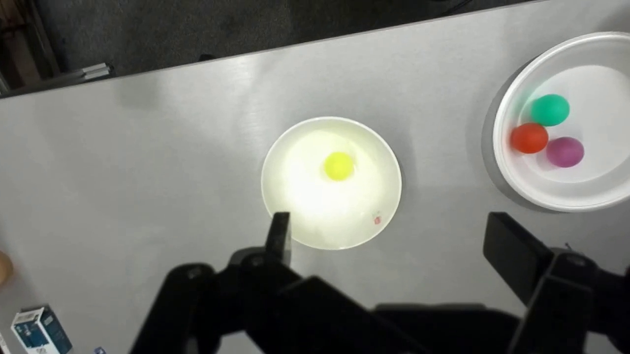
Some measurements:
- Compute the norm of the vector from the white bowl at (315,231) to the flat white plate at (603,113). Roughly is fine.
- roughly 16 inches
- Is the spot at (33,270) nearer to the camera than the white bowl at (315,231), or the other way round?
- the white bowl at (315,231)
- At what distance from the camera does the spot at (263,240) appear? Roughly is fine.
- roughly 23 inches
- what depth is the spot at (27,228) at
Roughly is fine.
- roughly 24 inches
- I want to know how far the yellow ball at (339,166) is from the spot at (556,242). Roughly is fine.
- roughly 13 inches
- distance from camera to the yellow ball at (339,166)? Roughly is fine.
- roughly 19 inches
- For this image, determine the depth of the flat white plate at (603,113). Roughly is fine.
- roughly 18 inches
